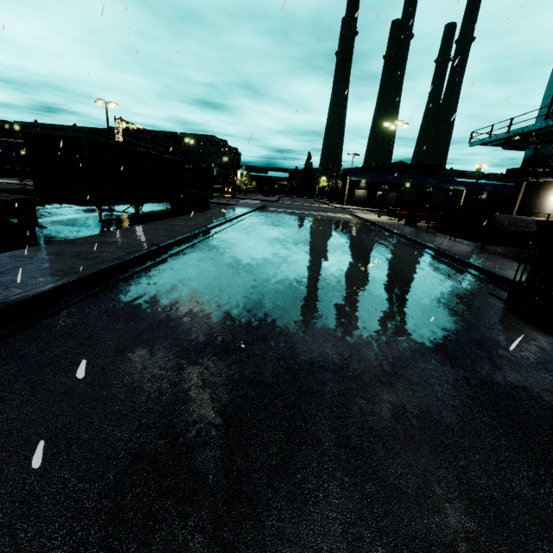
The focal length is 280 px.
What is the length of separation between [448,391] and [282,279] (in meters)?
4.77

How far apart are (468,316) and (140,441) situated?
6.78 meters

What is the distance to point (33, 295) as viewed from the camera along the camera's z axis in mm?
4742

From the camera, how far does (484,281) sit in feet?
31.0

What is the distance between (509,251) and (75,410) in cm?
2082

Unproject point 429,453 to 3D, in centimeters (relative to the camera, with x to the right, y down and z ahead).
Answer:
(153, 177, 276)

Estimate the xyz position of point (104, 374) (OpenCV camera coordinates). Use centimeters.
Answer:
(-213, 122, 344)

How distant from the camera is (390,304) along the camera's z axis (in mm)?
6590

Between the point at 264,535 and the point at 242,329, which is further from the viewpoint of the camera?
the point at 242,329

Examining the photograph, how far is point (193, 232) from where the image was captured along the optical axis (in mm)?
11930

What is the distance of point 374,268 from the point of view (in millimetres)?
9859

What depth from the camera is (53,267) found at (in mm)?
6223

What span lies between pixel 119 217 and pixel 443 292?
18.2 m

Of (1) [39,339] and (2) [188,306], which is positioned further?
(2) [188,306]

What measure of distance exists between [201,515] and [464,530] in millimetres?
2019

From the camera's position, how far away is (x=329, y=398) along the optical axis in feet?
11.1

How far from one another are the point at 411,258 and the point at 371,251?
5.56 feet

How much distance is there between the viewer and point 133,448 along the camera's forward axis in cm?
254

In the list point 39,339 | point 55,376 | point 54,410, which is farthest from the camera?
point 39,339

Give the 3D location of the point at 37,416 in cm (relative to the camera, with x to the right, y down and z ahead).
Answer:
(-240, 140, 278)

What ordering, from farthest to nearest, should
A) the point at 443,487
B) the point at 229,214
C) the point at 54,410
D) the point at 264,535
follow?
1. the point at 229,214
2. the point at 54,410
3. the point at 443,487
4. the point at 264,535

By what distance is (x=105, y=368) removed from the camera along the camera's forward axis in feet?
11.6

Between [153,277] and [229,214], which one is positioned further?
[229,214]
